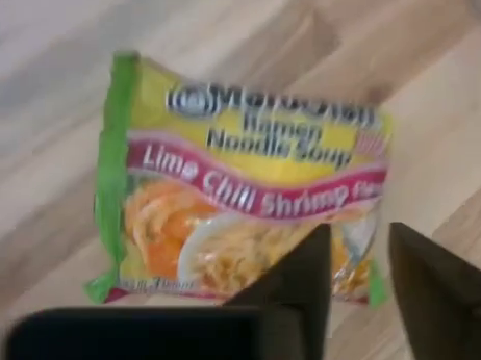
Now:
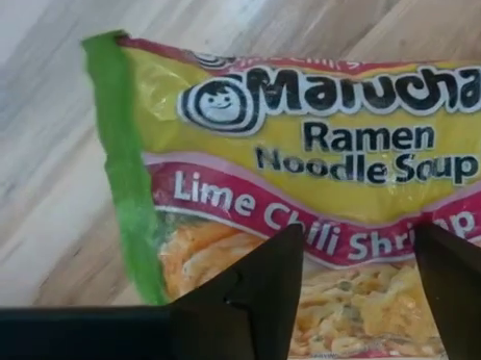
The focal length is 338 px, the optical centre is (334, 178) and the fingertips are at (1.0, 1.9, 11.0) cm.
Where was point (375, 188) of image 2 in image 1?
[281, 161]
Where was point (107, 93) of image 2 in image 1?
[120, 86]
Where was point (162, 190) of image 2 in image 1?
[135, 157]
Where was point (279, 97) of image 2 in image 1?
[229, 97]
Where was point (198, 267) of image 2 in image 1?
[151, 212]
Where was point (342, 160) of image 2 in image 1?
[263, 139]
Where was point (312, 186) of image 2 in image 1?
[241, 158]
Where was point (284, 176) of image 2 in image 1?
[224, 149]
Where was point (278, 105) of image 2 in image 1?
[228, 101]
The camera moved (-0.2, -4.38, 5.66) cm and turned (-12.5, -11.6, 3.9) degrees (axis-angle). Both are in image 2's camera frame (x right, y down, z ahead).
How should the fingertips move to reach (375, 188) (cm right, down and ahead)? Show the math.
Same point in image 1: (281, 161)
Lens distortion: small
With the camera's turn undone = (281, 161) rotated by (12.5, 11.6, -3.9) degrees = (346, 87)
Parallax in y = 87 - 188 = -101 px
Pixels from centre = 87 - 178 = -91 px
Depth = (focal length * move down - pixels from centre * move ahead) / parallax = (338 * (-4.38) - (-91) * 5.66) / (-101) = (-1480.44 - (-515.06)) / (-101) = -965.38 / (-101) = 9.6 cm
Right of the camera = (x - centre x) * depth / focal length = (375 - 334) * 9.6 / 338 = 1.2 cm
Down from the camera = (y - centre y) * depth / focal length = (188 - 178) * 9.6 / 338 = 0.3 cm
From the fingertips = (right, down, depth) - fingertips = (1.2, 0.3, 9.6) - (1.0, 1.9, 11.0) = (0.2, -1.6, -1.4) cm
Between the fingers? no
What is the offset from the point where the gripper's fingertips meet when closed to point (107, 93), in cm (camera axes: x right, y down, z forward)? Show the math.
Same point in image 1: (120, 86)
Lens distortion: small
With the camera's turn undone = (120, 86) rotated by (12.5, 11.6, -3.9) degrees = (186, 28)
Parallax in x = 186 - 107 = 79 px
Pixels from centre = 186 - 334 = -148 px
Depth = (focal length * move right - pixels from centre * move ahead) / parallax = (338 * (-0.2) - (-148) * 5.66) / 79 = (-67.6 - (-837.68)) / 79 = 770.08 / 79 = 9.7 cm
Right of the camera = (x - centre x) * depth / focal length = (107 - 334) * 9.7 / 338 = -6.5 cm
Down from the camera = (y - centre y) * depth / focal length = (93 - 178) * 9.7 / 338 = -2.4 cm
From the fingertips = (right, down, depth) - fingertips = (-6.5, -2.4, 9.7) - (1.0, 1.9, 11.0) = (-7.5, -4.3, -1.3) cm
Between the fingers? no
